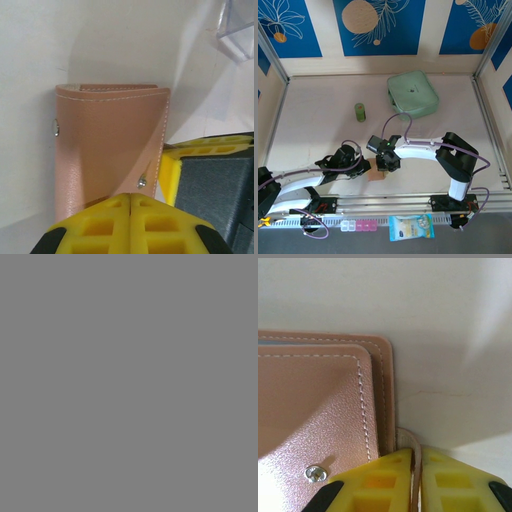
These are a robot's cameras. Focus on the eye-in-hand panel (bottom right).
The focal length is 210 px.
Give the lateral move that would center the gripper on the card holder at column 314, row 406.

Left by 1.4 in.

